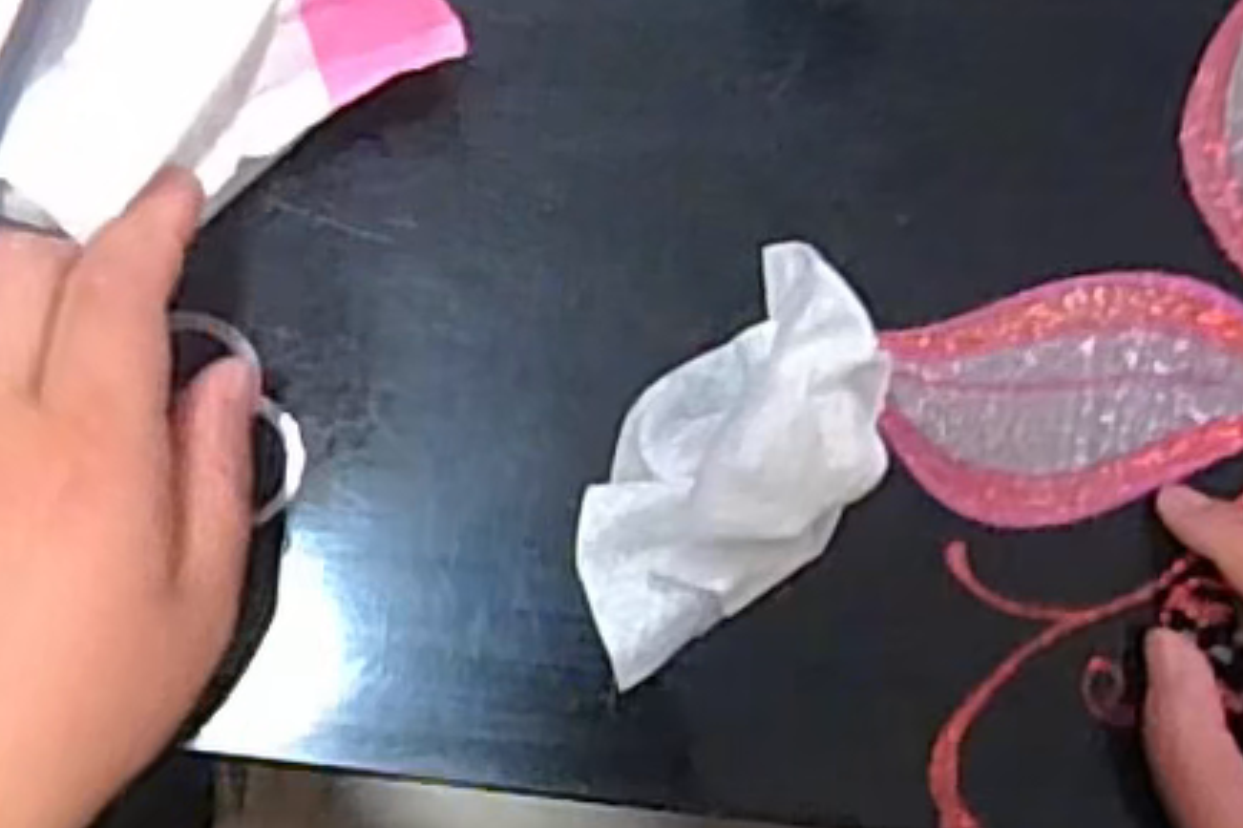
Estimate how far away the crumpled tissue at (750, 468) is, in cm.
37.6
